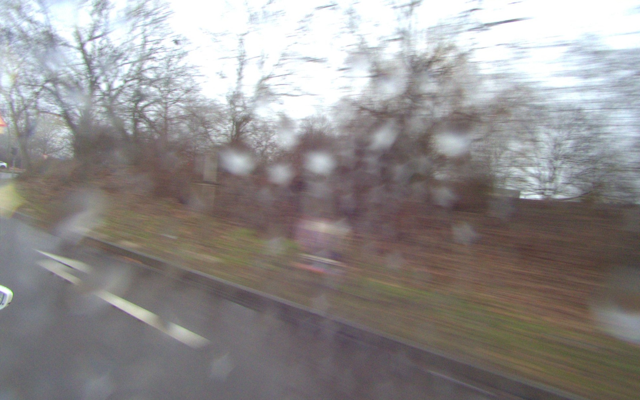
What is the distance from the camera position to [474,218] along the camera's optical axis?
890cm

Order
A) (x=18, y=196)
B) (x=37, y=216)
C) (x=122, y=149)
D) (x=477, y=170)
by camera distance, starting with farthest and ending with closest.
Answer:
(x=122, y=149) > (x=18, y=196) > (x=37, y=216) > (x=477, y=170)

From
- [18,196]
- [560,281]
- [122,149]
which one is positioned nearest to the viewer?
[560,281]

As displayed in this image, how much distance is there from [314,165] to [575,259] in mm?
7147

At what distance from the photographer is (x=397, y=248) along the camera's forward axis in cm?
783

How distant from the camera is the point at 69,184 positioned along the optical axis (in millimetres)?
16288

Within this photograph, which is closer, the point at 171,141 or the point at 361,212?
the point at 361,212

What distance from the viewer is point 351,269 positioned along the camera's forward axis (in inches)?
283

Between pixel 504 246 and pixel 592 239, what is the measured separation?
2.01 meters

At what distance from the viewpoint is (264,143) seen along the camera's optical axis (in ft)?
47.3

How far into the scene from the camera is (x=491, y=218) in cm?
869

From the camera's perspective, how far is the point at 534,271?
6.63 m

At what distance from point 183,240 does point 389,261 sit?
17.8 ft

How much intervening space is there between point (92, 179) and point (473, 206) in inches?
753

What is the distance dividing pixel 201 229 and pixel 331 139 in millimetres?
5227

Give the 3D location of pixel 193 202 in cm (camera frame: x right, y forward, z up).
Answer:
(-503, 1290, 23)

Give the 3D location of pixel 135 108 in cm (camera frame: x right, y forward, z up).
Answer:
(-1176, 2086, 612)

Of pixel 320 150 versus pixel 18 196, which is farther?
pixel 18 196

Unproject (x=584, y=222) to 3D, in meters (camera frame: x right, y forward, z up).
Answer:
(6.43, 8.04, -0.33)

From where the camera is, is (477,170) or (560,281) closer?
(560,281)

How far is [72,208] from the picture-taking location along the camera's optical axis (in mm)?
12886

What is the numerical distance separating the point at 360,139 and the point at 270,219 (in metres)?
3.80

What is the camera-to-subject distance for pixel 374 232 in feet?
29.6
